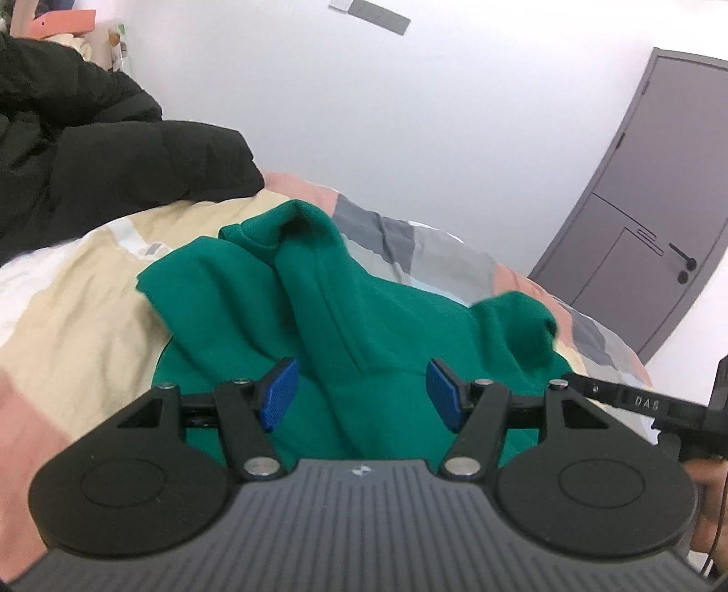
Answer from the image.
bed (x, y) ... (82, 292)
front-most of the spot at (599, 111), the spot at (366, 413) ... spot at (366, 413)
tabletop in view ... N
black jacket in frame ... Y
